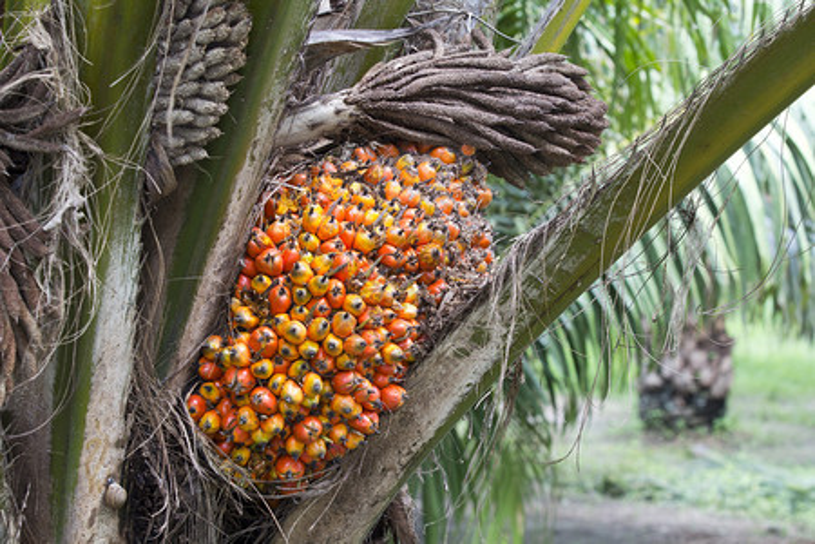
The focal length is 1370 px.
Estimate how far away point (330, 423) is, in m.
1.412
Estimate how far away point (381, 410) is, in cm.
144.8
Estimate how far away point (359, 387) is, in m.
1.411
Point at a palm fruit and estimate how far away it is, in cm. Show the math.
Position in the image: (339, 303)
Edge pixels: (230, 470), (441, 147)
Size in pixels = √((441 − 230)² + (470 − 147)²) = 386 px
True size ≈ 40.0 cm
Depth = focal length × true size ÷ size in pixels = 1370 × 40.0 ÷ 386 = 142.0 cm
